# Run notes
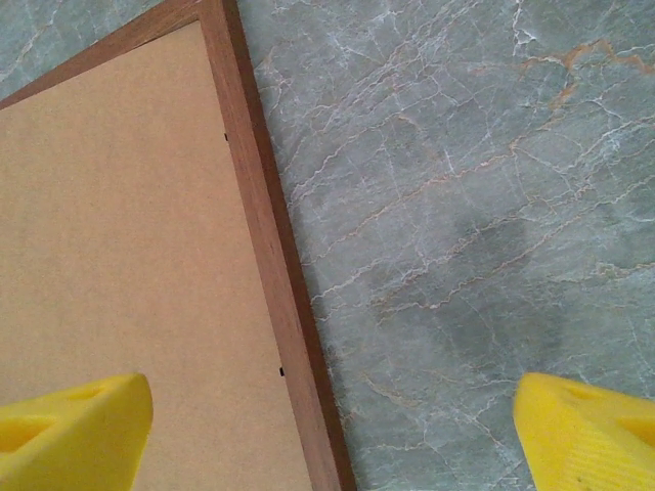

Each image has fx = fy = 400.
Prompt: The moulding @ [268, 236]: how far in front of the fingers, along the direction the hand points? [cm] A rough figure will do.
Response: 11

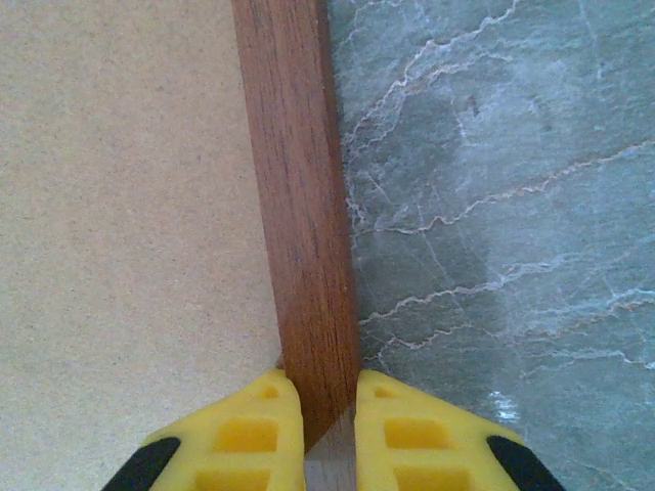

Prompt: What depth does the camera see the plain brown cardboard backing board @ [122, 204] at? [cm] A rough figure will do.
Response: 10

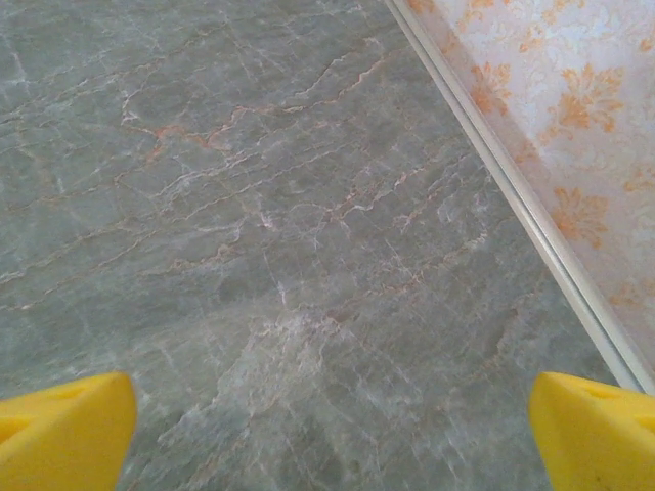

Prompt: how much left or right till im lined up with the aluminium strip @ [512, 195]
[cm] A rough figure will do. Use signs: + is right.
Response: 13

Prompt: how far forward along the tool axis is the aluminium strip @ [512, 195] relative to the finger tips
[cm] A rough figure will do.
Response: 20

